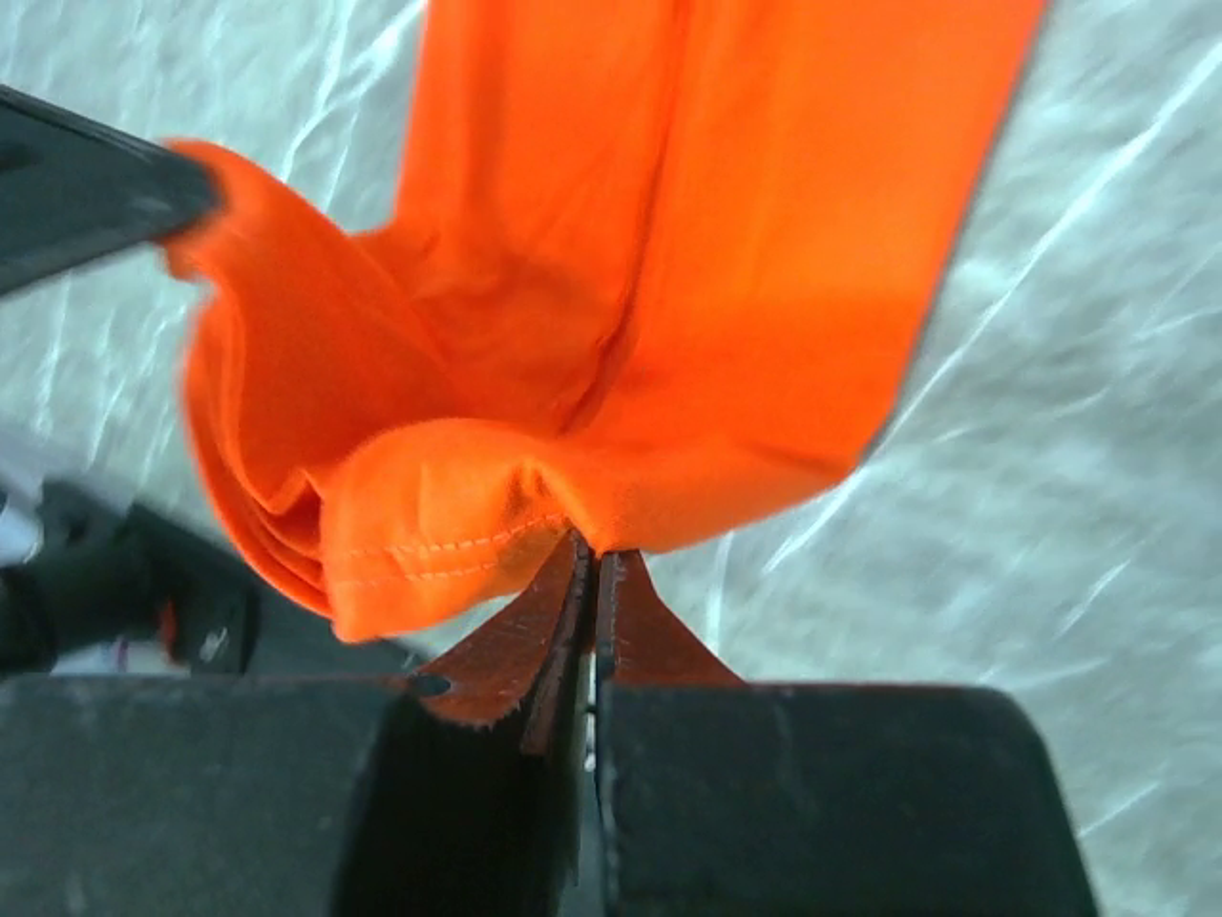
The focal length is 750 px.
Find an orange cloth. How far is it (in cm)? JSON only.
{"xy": [631, 316], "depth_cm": 26.6}
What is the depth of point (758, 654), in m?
0.279
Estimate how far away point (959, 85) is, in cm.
21.3
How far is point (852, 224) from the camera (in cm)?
23.2
